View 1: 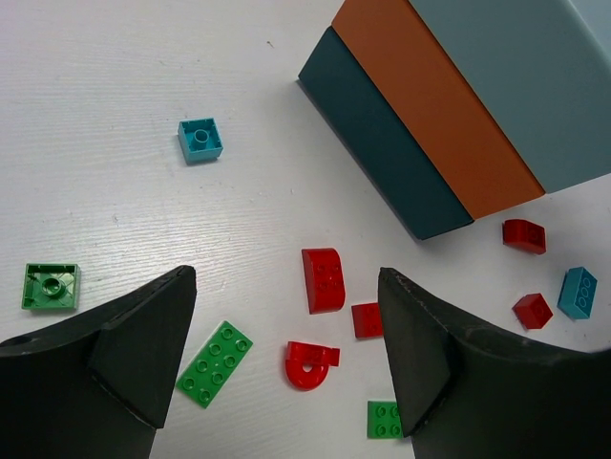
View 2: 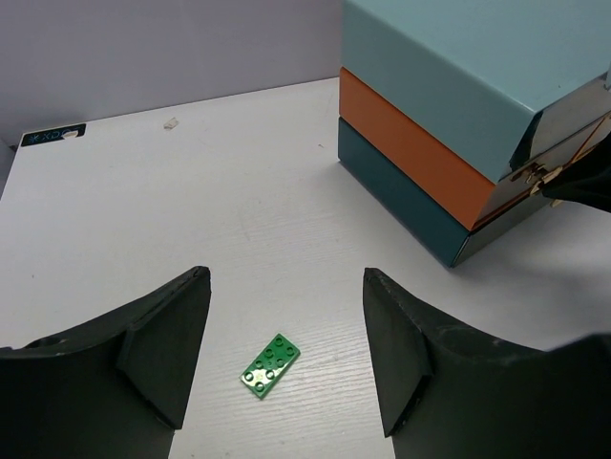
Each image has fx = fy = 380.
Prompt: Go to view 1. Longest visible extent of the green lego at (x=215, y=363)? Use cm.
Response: I'd put the green lego at (x=215, y=363) at 6 cm.

